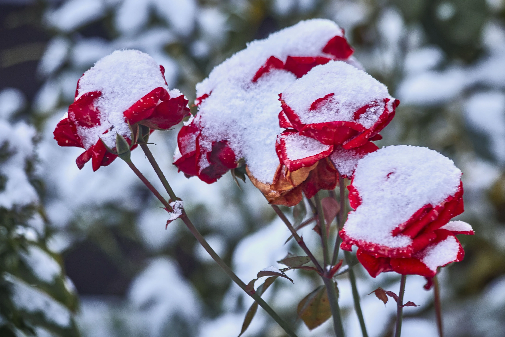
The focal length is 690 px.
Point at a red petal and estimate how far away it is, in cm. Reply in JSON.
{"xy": [296, 162], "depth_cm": 30.8}
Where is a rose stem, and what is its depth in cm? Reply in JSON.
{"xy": [224, 266], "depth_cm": 35.5}
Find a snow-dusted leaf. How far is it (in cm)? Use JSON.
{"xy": [255, 303], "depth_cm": 35.6}
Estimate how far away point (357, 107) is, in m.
0.326
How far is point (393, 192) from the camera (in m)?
0.314
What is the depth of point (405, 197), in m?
0.315
